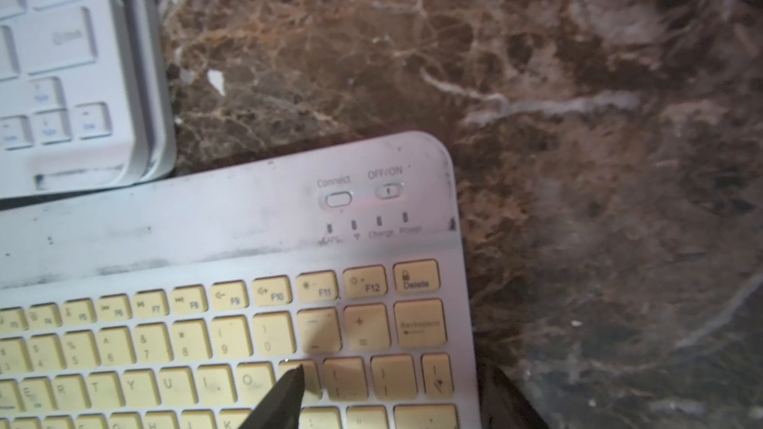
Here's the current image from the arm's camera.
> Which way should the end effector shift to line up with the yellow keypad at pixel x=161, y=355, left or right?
left
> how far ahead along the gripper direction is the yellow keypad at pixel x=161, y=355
11 millimetres
